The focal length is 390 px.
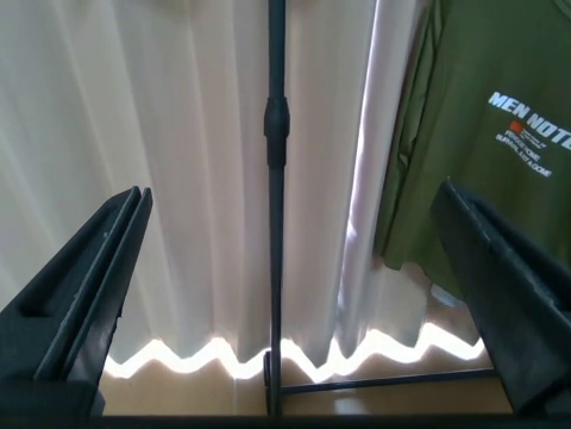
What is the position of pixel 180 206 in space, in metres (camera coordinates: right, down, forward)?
(-0.222, -0.017, 0.792)

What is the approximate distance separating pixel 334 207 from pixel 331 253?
13.1cm

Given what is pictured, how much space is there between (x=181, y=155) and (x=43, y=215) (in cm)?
32.3

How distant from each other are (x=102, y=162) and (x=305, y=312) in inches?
24.83

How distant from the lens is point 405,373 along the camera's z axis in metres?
1.121

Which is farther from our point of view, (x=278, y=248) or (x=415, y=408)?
(x=415, y=408)

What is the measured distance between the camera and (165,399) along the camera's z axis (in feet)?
3.429

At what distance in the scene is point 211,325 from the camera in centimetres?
106.1

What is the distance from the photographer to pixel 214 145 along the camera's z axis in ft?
2.419

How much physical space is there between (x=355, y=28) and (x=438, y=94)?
6.90 inches

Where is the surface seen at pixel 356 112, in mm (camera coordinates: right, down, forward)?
(122, -179, 683)

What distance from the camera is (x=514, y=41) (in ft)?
1.766

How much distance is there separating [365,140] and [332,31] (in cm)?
20.2

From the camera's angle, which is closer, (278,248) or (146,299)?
(278,248)

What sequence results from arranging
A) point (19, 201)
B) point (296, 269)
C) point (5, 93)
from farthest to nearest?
1. point (296, 269)
2. point (19, 201)
3. point (5, 93)

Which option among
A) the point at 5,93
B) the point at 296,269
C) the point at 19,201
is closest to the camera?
the point at 5,93

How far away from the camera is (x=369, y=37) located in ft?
1.976

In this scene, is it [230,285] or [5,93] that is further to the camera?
[230,285]

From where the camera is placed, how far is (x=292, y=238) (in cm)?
89.3

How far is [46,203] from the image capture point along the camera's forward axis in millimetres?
745

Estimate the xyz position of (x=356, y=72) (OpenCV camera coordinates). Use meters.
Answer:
(0.115, -0.235, 0.640)

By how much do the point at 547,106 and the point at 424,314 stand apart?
69.8 centimetres

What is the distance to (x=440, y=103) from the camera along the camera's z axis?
25.35 inches
